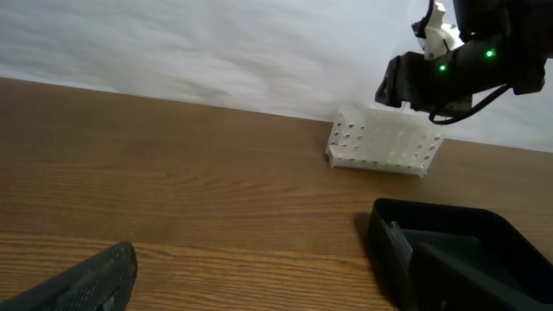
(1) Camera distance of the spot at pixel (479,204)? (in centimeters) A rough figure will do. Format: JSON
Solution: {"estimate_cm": 46}
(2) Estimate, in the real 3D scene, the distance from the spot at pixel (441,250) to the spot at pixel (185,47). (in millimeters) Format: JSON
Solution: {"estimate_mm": 551}
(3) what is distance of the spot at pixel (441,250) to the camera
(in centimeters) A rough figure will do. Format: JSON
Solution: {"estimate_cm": 35}
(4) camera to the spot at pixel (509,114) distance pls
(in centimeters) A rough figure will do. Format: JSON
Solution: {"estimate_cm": 66}
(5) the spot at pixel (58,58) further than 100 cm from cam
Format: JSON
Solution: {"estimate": false}
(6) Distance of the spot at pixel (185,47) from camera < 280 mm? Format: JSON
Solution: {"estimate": false}
